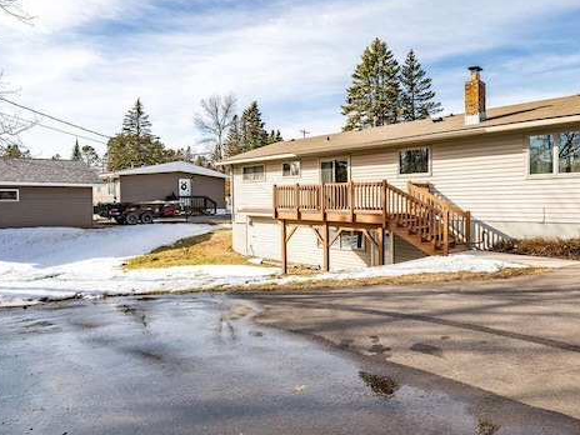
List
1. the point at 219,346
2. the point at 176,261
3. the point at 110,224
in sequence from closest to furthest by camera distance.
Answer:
the point at 219,346 → the point at 176,261 → the point at 110,224

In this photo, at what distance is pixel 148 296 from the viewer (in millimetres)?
9375

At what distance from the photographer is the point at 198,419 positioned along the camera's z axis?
3.29m

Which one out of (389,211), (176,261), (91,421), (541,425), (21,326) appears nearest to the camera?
(541,425)

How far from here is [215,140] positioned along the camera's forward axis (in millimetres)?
60811

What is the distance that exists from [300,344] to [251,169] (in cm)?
1739

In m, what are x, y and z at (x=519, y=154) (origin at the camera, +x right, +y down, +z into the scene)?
(6.94, -1.91, 12.05)

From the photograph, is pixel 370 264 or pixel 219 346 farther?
pixel 370 264

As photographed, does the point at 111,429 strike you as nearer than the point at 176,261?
Yes

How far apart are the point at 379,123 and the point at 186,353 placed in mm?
45682

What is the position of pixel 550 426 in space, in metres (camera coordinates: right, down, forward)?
(1.80, 1.44, 2.80)

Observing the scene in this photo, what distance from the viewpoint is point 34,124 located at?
965 cm

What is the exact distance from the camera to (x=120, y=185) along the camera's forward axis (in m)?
33.3

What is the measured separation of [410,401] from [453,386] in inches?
19.5

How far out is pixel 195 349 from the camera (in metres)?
5.08

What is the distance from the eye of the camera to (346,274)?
9.94 m

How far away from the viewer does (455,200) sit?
13649 mm

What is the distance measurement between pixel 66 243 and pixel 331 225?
16289mm

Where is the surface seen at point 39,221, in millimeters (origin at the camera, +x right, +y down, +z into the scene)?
(-14704, 214, 25954)

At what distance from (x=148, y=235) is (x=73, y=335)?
1907 cm

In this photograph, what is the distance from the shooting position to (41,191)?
84.9 ft

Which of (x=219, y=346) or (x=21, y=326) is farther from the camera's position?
(x=21, y=326)

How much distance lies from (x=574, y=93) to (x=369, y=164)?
25.5 feet
